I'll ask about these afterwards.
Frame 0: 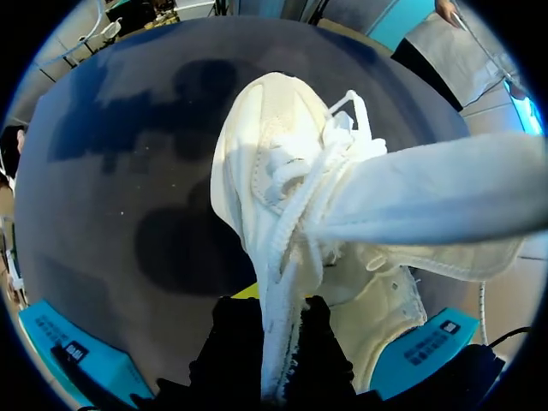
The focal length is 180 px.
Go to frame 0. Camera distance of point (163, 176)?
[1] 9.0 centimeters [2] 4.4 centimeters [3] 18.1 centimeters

[3]

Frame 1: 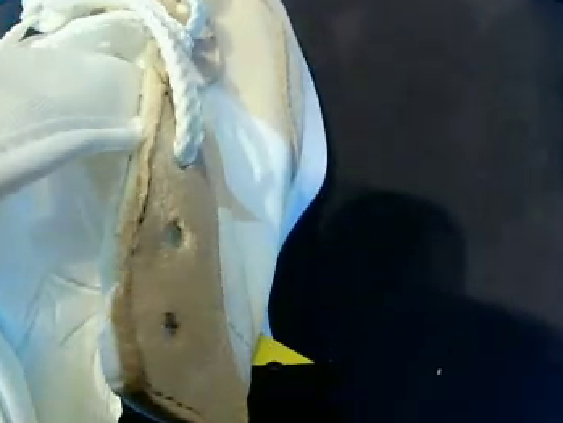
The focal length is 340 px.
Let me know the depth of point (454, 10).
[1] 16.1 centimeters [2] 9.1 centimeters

[1]

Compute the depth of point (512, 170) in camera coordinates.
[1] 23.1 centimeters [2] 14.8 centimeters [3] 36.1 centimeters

[2]

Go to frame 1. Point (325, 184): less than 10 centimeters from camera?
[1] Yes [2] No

[2]

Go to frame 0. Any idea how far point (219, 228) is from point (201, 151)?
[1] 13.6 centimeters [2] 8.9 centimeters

[2]

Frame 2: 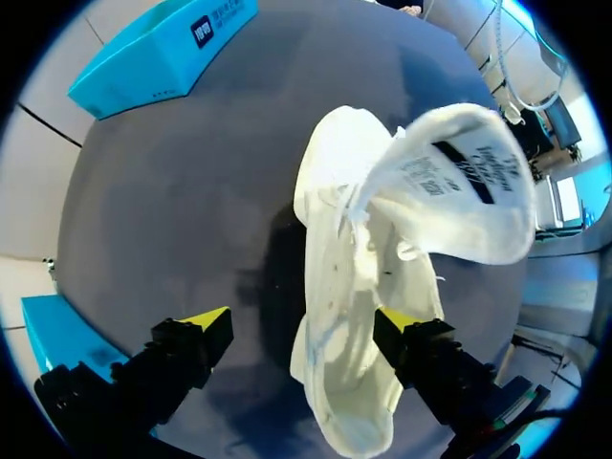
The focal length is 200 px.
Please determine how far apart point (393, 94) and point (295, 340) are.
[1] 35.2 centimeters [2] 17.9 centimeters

[1]

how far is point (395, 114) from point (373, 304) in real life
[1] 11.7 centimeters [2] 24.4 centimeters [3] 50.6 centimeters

[2]

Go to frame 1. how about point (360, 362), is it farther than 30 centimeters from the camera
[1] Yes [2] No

[2]

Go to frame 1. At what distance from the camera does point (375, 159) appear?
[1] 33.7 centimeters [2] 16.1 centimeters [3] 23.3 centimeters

[2]

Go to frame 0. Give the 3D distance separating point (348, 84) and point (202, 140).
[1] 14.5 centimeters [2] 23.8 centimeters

[2]

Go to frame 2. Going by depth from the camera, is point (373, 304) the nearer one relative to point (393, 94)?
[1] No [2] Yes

[2]

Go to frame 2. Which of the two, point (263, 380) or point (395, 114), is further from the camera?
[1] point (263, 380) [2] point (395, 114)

[2]

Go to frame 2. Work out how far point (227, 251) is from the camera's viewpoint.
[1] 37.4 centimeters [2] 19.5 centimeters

[2]

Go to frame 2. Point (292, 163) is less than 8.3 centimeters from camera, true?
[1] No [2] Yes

[1]

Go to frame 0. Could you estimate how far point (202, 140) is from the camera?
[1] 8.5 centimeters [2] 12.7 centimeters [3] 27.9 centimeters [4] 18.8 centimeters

[4]

